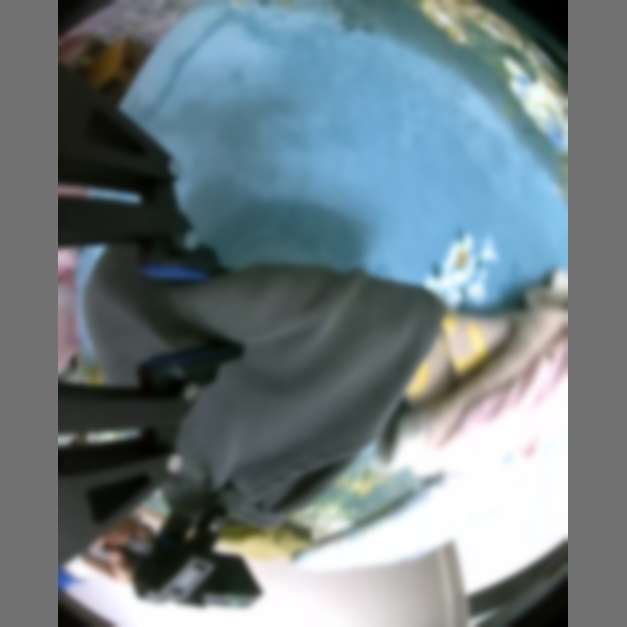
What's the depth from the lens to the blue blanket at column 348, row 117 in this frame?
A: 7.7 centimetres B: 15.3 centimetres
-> B: 15.3 centimetres
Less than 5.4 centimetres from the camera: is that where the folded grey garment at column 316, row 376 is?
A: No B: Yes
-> A: No
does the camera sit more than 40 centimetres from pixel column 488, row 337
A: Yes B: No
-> B: No
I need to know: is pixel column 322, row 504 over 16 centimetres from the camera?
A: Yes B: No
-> A: Yes
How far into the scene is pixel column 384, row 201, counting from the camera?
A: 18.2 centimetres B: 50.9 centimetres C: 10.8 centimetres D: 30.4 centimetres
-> A: 18.2 centimetres
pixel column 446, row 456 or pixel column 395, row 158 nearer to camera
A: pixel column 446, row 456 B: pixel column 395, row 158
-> B: pixel column 395, row 158
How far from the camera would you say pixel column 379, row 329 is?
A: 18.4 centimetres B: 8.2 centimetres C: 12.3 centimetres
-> C: 12.3 centimetres
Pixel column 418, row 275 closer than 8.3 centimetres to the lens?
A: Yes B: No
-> B: No
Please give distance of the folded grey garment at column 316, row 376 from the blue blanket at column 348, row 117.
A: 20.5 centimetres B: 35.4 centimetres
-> A: 20.5 centimetres
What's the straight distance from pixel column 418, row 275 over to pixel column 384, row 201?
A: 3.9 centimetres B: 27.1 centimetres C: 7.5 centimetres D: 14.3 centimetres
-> C: 7.5 centimetres
